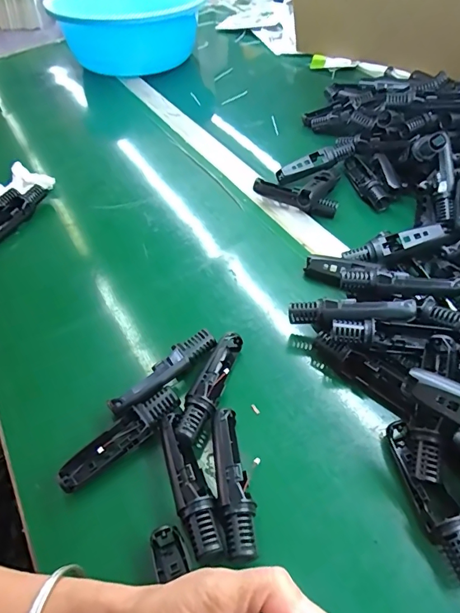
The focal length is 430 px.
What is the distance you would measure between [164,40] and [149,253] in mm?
626

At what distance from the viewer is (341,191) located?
0.643 meters

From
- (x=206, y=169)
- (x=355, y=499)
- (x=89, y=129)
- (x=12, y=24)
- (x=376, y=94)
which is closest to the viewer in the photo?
(x=355, y=499)

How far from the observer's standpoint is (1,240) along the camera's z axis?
2.050 feet

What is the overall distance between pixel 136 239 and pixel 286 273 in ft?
0.702

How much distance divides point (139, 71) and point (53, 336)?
767 millimetres

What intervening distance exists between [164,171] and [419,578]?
63.8 cm

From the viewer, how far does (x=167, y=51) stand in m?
0.978

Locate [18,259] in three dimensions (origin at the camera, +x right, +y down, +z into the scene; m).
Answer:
(-0.294, -0.066, 0.599)

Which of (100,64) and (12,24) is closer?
(100,64)

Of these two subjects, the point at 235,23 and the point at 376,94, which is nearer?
the point at 376,94

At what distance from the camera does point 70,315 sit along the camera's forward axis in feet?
1.706

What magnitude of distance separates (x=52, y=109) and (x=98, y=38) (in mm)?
177

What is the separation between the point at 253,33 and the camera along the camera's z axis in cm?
108.8

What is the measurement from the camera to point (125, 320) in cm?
50.1

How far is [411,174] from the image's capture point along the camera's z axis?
628 mm

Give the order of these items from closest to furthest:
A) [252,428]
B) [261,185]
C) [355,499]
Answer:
1. [355,499]
2. [252,428]
3. [261,185]

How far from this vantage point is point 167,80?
39.93 inches

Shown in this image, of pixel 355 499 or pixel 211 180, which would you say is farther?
pixel 211 180

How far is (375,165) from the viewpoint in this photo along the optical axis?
666 millimetres

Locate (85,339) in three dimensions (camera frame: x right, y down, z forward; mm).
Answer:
(-167, 38, 501)

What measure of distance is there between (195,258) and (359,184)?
27.6 cm

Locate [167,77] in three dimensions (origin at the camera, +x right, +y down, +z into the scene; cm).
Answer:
(-14.7, -53.5, 100.7)
